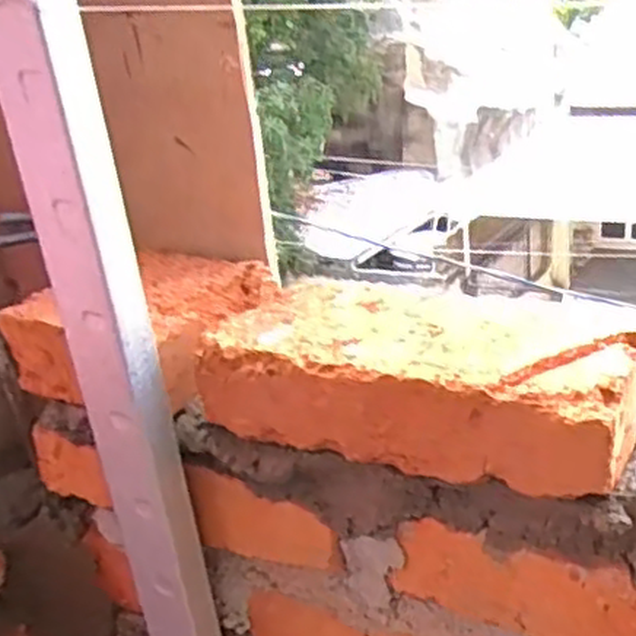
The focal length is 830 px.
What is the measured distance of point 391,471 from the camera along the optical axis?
1.184ft

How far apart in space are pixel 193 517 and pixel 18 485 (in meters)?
0.238

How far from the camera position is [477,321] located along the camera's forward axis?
0.378 meters

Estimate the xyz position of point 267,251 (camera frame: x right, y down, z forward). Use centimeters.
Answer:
(-2.8, -3.7, 49.2)

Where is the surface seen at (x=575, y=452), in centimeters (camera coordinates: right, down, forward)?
(9.7, 5.1, 30.0)

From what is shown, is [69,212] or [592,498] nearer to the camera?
[592,498]

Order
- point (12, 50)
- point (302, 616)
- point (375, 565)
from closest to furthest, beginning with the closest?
1. point (12, 50)
2. point (375, 565)
3. point (302, 616)

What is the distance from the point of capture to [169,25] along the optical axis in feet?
1.572

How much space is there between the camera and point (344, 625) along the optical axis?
1.370 feet

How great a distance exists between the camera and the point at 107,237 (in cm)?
36.7

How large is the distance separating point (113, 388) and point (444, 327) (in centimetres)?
15.8

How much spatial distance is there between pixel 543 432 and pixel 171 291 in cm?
24.0

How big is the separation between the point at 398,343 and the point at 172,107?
220mm

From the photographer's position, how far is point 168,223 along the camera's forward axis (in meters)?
0.540

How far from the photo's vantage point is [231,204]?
0.495m

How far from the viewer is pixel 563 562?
32.8 centimetres

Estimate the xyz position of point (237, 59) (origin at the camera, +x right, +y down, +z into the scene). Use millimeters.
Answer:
(-41, -137, 464)

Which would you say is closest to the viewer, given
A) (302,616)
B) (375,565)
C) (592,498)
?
(592,498)

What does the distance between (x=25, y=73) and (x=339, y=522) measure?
0.231m

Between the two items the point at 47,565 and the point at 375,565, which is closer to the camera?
the point at 375,565

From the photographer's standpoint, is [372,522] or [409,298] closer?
[372,522]

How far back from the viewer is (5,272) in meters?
0.646

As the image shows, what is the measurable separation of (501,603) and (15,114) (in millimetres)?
290
